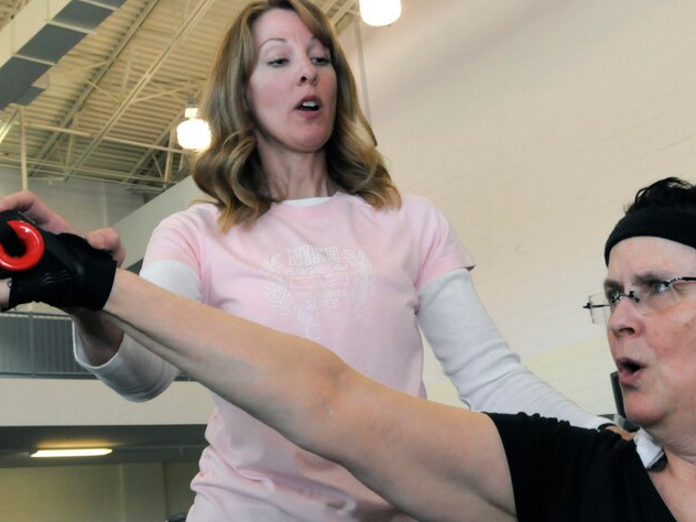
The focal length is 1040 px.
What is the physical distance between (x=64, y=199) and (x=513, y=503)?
1588cm

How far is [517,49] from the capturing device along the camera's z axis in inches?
398

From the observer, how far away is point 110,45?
13.2m

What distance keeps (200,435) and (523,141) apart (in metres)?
6.47

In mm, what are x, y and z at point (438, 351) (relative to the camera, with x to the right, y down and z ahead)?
(148, 148, 1695)

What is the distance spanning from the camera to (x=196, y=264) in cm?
155

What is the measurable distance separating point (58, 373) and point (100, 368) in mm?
11196

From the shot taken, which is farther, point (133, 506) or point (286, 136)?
point (133, 506)

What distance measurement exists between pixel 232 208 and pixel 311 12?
39 cm

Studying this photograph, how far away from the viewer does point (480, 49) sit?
1057cm

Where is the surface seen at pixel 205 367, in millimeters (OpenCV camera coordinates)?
(-141, 105, 1035)

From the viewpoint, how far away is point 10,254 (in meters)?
1.02

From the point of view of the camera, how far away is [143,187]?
17123 mm

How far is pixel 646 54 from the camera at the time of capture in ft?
28.7

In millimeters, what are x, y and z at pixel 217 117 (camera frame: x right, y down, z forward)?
(-217, -239, 1741)

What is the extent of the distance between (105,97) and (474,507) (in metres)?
13.6

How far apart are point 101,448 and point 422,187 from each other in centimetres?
612

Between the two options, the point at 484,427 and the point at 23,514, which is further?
the point at 23,514

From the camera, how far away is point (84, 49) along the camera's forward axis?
13223 millimetres

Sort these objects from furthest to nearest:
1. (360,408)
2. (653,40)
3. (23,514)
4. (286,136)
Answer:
(23,514) → (653,40) → (286,136) → (360,408)

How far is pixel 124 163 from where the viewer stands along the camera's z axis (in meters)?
16.5

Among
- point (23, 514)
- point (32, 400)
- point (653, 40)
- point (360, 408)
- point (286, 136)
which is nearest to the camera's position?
point (360, 408)

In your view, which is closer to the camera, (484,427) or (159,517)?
(484,427)
